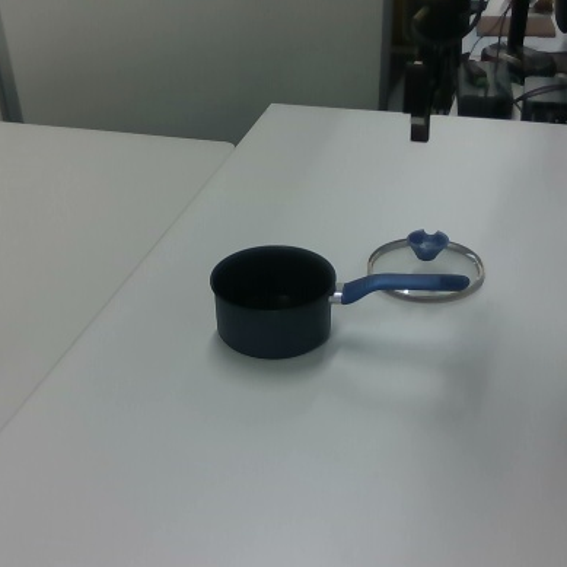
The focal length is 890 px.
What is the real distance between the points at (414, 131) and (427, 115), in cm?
2.5
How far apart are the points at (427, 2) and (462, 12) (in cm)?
4.0
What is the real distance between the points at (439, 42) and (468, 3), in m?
0.051
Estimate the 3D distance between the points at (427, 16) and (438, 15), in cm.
1.1
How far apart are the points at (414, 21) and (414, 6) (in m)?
0.016
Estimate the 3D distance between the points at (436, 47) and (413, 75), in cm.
4.6
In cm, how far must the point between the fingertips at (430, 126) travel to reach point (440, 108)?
4.4
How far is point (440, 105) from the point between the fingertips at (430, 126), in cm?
4.5
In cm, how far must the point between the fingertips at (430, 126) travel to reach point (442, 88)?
5.4
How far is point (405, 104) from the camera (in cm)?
101.7
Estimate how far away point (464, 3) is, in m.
0.977
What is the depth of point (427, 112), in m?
1.029
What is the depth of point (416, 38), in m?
1.003
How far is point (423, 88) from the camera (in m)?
0.998
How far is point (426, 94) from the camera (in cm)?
100.4
